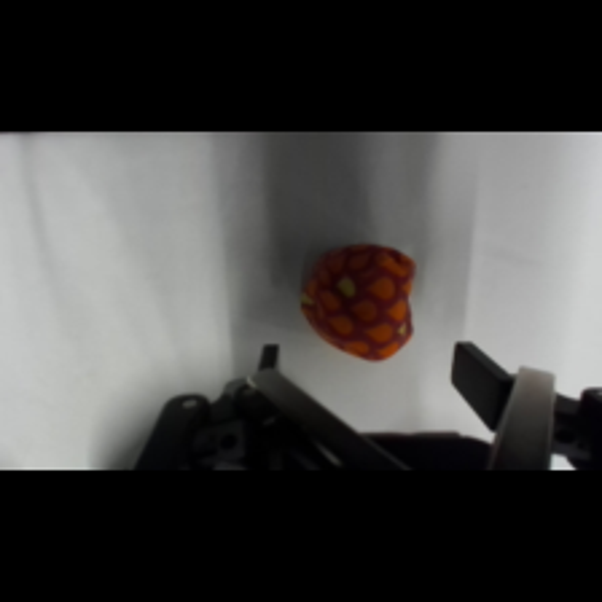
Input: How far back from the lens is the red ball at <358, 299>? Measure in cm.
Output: 16.1 centimeters
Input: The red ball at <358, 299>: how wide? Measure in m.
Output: 0.056 meters
